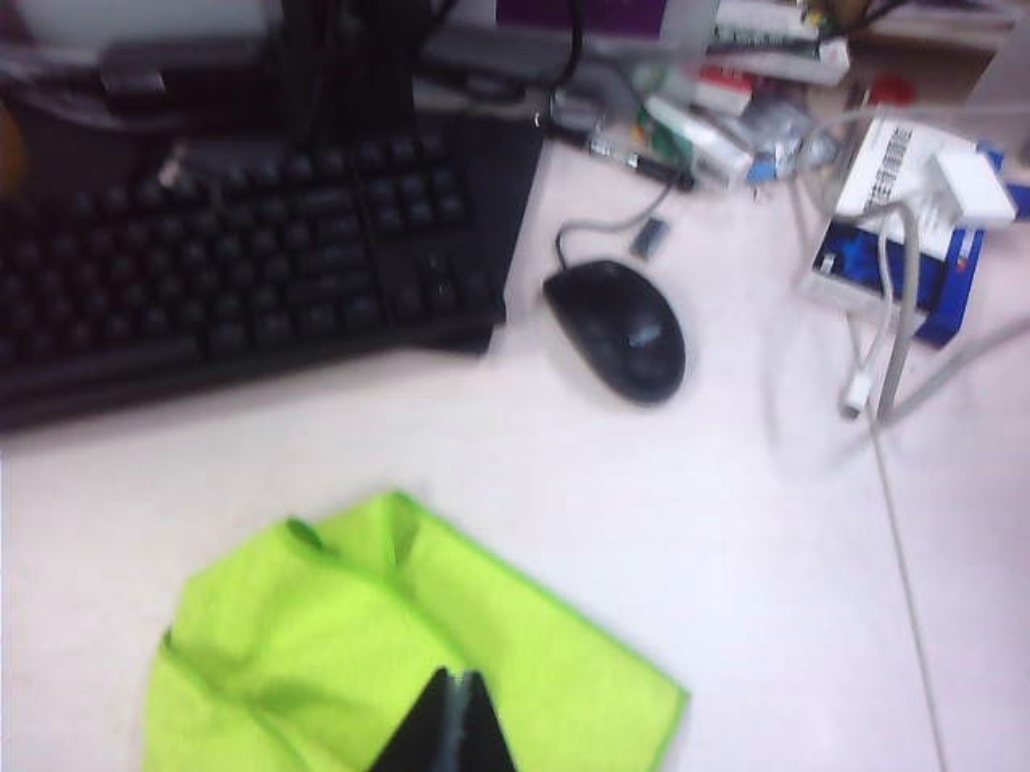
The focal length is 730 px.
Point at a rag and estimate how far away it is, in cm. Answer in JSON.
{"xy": [388, 645], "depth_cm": 33.0}
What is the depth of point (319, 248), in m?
0.43
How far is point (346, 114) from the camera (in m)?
0.47
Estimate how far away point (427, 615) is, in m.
0.34
